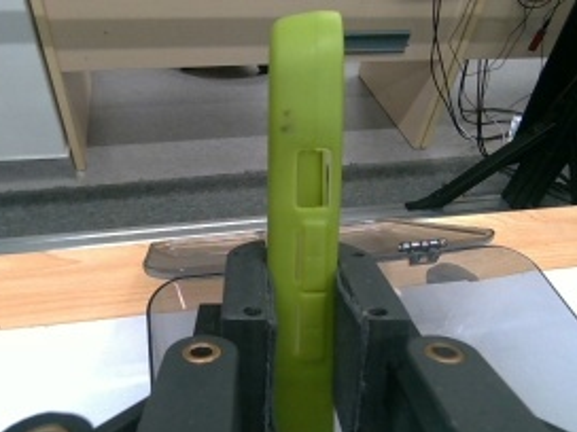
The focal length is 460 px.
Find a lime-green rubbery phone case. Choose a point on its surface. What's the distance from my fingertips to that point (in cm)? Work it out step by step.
Where the fingertips would meet: at (291, 280), depth: about 11.2 cm
Lime-green rubbery phone case: at (306, 37), depth: about 8.5 cm
Ahead = object depth - fingertip depth = 8.5 - 11.2 = -2.7 cm
Right of the fingertips: about 0.0 cm
Down from the fingertips: about -4.7 cm
Straight-line distance = sqrt(ahead^2 + right^2 + down^2) = sqrt((-2.7)^2 + 0.0^2 + (-4.7)^2) = 5.4 cm
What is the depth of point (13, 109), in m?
1.257
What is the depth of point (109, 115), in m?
1.734
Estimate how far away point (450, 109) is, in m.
1.539
